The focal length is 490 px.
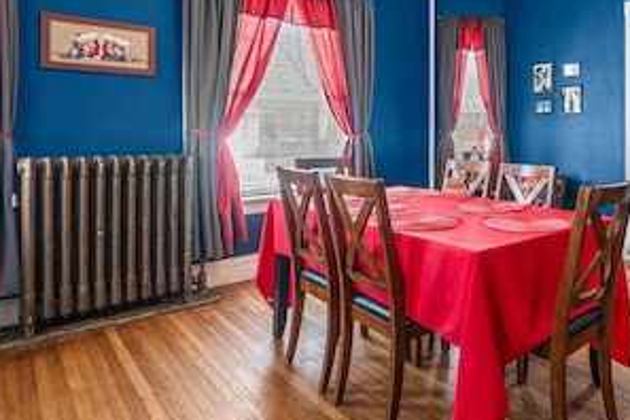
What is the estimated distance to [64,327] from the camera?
11.2ft

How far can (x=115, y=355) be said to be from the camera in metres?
3.05

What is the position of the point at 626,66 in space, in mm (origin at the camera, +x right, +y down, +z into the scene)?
(2700, -1237, 3631)

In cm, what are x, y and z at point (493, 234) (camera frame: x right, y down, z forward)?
(69, 9, 181)

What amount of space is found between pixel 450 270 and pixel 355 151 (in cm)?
292

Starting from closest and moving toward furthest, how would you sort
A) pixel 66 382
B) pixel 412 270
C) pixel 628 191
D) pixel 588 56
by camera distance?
pixel 628 191, pixel 412 270, pixel 66 382, pixel 588 56

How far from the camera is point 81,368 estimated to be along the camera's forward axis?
2933mm

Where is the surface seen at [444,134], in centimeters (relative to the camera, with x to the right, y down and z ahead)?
(137, -80, 494)

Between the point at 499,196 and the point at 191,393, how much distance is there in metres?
2.15

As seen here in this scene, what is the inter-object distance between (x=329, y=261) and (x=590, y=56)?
11.0 ft

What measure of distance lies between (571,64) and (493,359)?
12.1 ft

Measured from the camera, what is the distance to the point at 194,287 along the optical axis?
385cm

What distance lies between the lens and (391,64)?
4.69 metres

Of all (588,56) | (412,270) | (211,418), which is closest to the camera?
(412,270)

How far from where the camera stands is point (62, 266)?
11.0 ft

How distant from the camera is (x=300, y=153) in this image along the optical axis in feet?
14.7

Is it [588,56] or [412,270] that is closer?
[412,270]

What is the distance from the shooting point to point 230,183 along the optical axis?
157 inches

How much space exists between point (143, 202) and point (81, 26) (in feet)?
3.76

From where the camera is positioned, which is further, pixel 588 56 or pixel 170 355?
pixel 588 56

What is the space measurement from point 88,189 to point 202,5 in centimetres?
141

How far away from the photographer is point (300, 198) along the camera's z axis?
2510mm
